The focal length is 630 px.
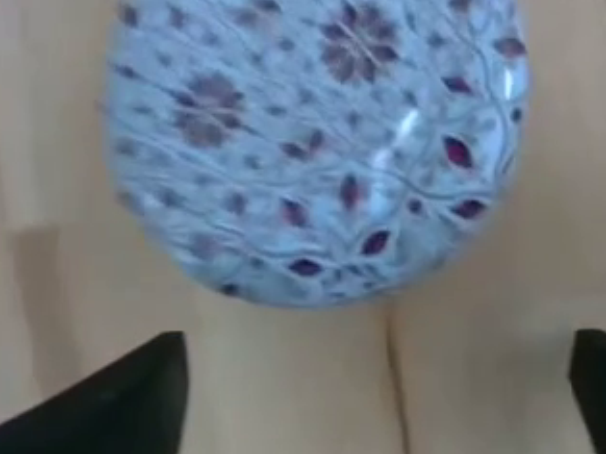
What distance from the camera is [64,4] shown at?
0.143 meters

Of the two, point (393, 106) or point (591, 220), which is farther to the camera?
point (591, 220)

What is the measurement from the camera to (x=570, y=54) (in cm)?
11.0

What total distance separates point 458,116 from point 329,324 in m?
0.055

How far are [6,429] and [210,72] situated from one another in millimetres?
52

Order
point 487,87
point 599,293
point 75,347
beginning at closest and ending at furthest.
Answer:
point 487,87 → point 599,293 → point 75,347

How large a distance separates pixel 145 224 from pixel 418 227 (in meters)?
0.040

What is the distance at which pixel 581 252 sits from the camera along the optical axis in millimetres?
108

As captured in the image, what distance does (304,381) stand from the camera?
0.122 meters

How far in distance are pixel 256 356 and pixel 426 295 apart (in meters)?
0.036

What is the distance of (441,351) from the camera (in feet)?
0.375

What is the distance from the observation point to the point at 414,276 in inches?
3.32

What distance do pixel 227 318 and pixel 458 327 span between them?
0.150ft

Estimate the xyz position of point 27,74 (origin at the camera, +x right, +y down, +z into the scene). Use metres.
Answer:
(-0.061, -0.034, 0.145)

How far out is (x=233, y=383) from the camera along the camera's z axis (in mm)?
126

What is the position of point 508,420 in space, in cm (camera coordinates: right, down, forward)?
(3.7, 3.5, 11.0)

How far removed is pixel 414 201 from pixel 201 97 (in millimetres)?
33

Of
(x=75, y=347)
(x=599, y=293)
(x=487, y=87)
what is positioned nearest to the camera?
(x=487, y=87)

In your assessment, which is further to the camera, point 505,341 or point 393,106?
point 505,341

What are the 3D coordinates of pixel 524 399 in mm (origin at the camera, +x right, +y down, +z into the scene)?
(40, 31, 109)

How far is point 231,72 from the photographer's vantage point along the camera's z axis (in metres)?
0.088

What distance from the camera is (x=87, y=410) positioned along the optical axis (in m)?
0.075

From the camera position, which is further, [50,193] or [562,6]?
[50,193]
